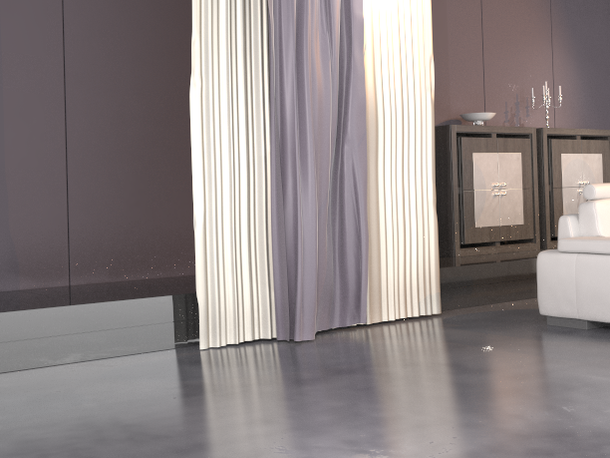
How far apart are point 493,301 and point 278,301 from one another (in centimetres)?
215

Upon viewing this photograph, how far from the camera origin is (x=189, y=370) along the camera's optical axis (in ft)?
14.2

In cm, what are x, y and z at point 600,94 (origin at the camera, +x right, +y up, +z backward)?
(301, 138, -907)

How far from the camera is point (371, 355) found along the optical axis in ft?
15.1

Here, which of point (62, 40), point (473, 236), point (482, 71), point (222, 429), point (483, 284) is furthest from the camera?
point (482, 71)

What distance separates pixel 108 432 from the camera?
3214 mm

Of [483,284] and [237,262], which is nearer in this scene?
[237,262]

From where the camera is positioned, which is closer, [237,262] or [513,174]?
[237,262]

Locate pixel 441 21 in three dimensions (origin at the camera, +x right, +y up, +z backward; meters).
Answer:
(1.19, 1.81, -7.66)

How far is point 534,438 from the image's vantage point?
303 cm

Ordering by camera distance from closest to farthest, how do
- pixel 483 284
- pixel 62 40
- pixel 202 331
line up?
1. pixel 202 331
2. pixel 62 40
3. pixel 483 284

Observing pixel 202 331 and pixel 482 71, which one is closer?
pixel 202 331

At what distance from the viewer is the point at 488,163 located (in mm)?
7428

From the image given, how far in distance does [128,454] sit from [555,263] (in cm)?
327

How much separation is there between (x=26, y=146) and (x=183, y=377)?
211 cm

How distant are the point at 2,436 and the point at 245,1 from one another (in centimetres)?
288

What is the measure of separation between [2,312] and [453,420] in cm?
232

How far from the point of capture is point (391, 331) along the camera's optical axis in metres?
5.39

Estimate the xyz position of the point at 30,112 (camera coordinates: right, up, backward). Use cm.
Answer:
(-172, 73, -545)

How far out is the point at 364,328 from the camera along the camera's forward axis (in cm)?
553

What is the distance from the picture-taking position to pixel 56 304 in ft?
15.1

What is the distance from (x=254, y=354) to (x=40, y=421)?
1525mm

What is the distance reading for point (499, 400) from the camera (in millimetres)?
3581
